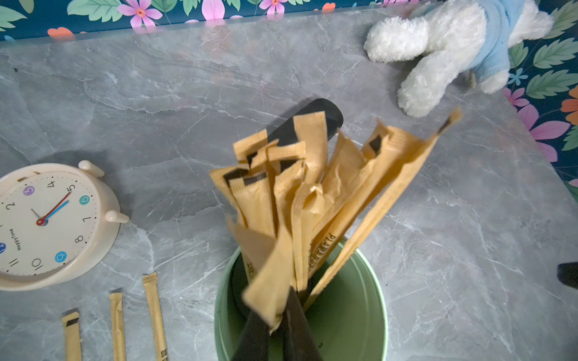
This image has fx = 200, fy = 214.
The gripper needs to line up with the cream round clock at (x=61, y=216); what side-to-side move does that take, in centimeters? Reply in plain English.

Something like 24.2 cm to the left.

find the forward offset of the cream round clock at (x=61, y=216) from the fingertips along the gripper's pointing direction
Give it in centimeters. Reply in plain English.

The cream round clock at (x=61, y=216) is 12.1 cm ahead.

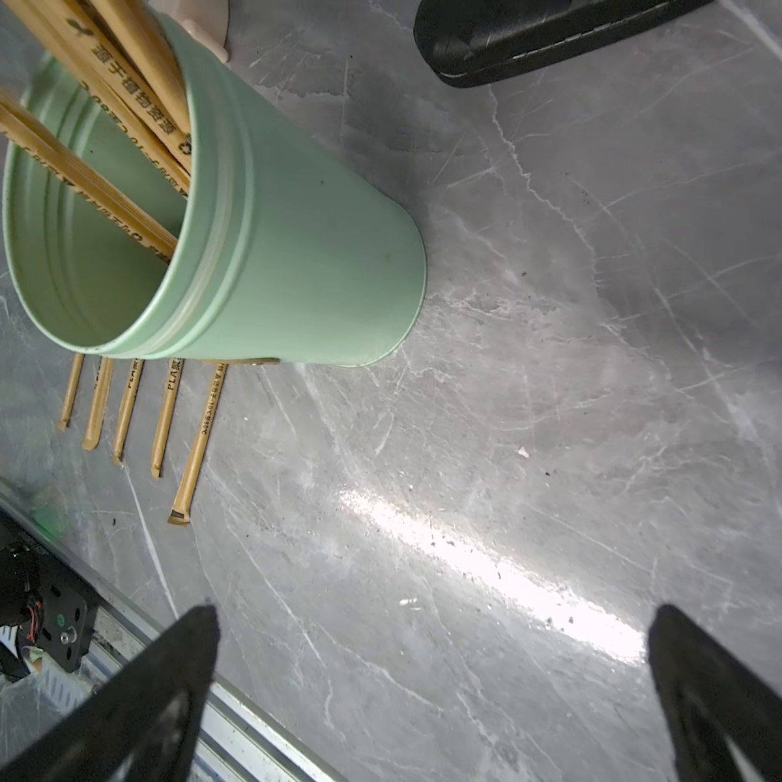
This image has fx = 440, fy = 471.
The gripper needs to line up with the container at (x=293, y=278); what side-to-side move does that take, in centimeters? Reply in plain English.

Something like 4.7 cm to the left.

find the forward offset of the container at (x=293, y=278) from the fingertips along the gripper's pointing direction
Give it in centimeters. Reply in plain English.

The container at (x=293, y=278) is 9.7 cm ahead.

